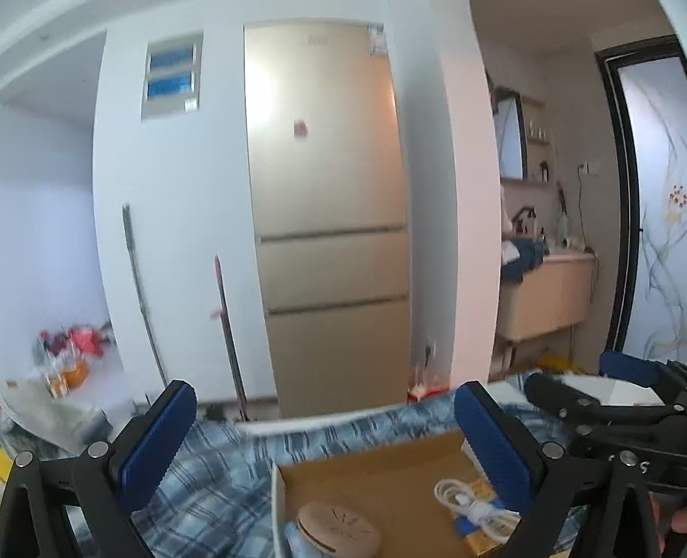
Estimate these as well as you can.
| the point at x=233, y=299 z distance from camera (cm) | 150 |
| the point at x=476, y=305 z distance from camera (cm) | 128 |
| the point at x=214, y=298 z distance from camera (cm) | 148 |
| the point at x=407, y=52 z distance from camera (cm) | 129 |
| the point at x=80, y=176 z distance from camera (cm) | 229 |
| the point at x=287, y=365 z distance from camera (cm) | 108 |
